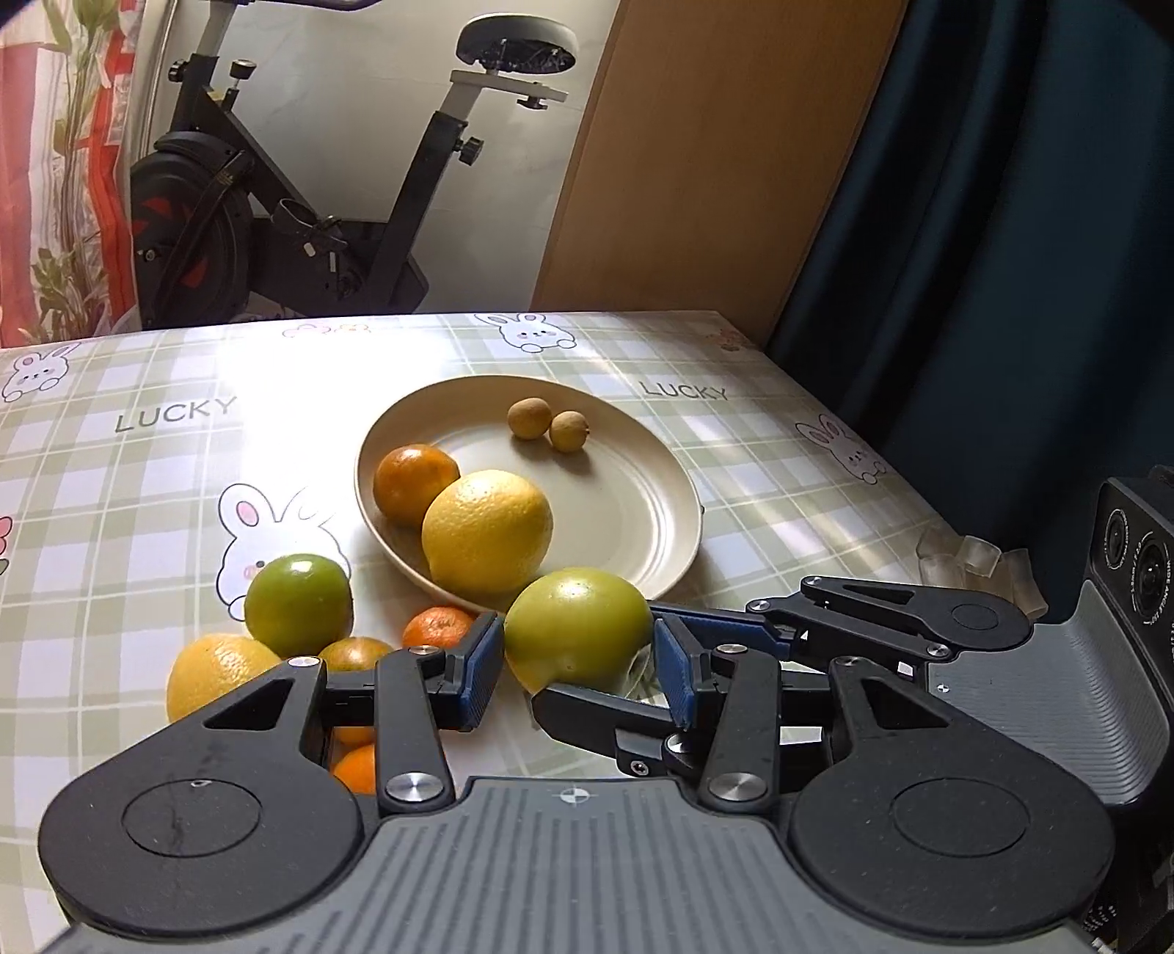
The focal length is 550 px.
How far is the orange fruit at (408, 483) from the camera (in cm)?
27.2
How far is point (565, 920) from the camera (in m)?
0.040
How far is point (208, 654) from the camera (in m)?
0.150
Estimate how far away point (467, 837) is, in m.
0.051
